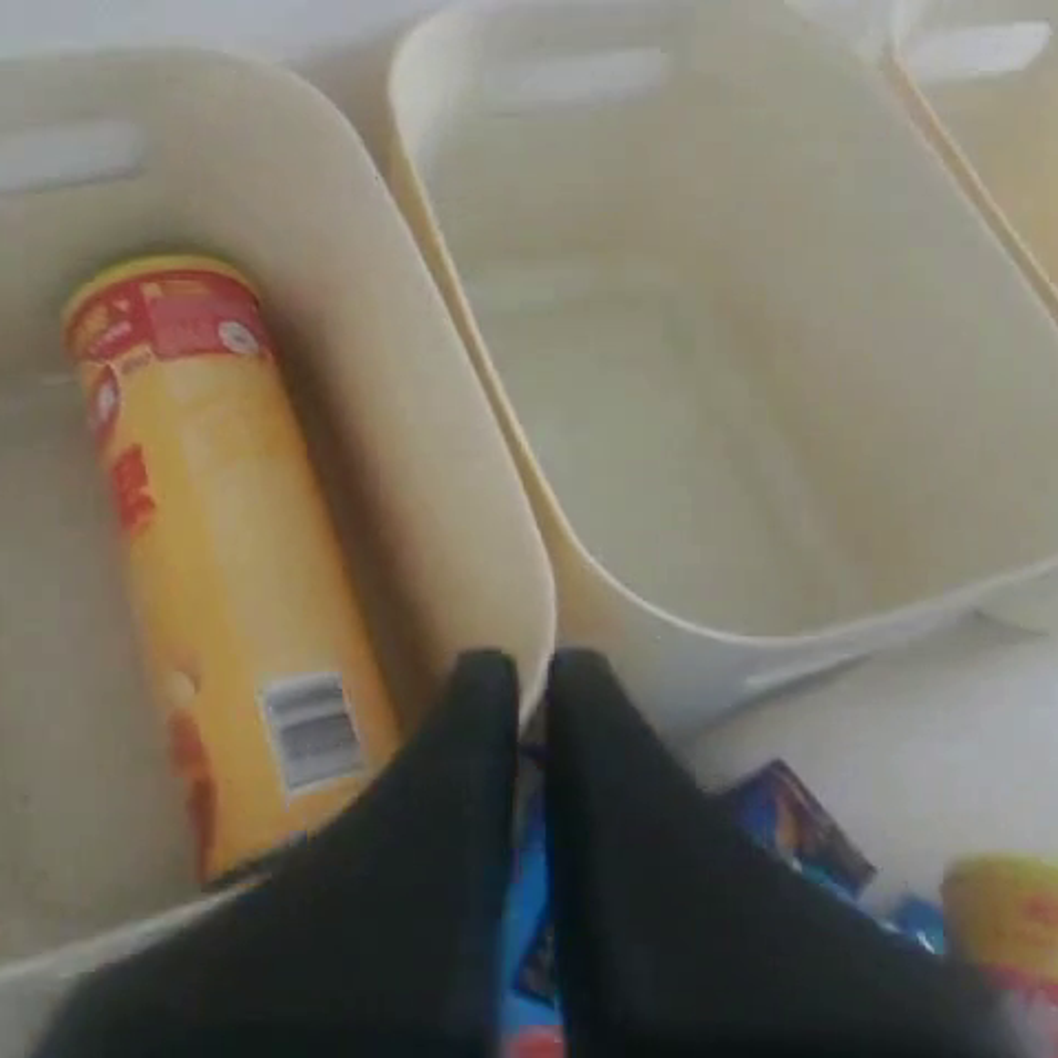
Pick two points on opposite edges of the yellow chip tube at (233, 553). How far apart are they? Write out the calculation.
Actual size ≈ 6.4 cm
Opposite edges: (128, 581), (331, 527)
Size in pixels = √((331 − 128)² + (581 − 527)²) = 210 px
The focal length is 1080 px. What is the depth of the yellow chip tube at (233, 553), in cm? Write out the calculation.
Distance = focal length × actual size / size in pixels = 1080 × 6.4 / 210 = 32.9 cm
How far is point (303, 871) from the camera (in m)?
0.07
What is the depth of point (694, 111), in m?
0.43
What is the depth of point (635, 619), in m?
0.27
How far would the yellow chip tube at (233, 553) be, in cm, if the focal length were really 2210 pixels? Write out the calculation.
Distance = focal length × actual size / size in pixels = 2210 × 6.4 / 210 = 67.4 cm
